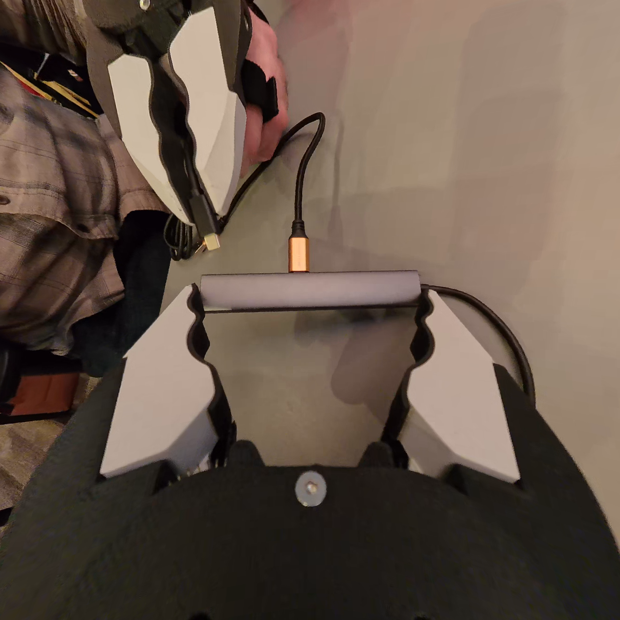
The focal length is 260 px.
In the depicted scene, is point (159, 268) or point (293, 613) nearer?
point (293, 613)

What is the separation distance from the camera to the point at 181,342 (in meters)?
0.089

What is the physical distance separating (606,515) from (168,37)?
0.304 m

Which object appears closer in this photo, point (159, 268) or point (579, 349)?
point (579, 349)

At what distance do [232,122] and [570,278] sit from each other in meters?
0.180

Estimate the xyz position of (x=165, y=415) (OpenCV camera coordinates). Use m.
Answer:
(-0.037, 0.027, 0.067)

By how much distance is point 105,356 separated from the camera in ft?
1.196

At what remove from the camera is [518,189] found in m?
0.142

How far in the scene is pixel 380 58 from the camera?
20.6cm

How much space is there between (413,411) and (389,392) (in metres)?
0.088

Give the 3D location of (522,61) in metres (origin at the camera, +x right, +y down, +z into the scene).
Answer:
(0.127, -0.148, 0.155)

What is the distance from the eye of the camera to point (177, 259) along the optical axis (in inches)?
10.66

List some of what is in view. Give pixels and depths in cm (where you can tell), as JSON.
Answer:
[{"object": "copper-tipped cable", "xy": [298, 250]}, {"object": "grey hub", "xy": [308, 288], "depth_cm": 14.2}]

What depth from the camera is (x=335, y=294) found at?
0.143m

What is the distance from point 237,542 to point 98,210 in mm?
423

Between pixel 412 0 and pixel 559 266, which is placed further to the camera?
pixel 412 0

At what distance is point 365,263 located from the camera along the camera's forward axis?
17.6 centimetres

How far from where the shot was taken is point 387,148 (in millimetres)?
186
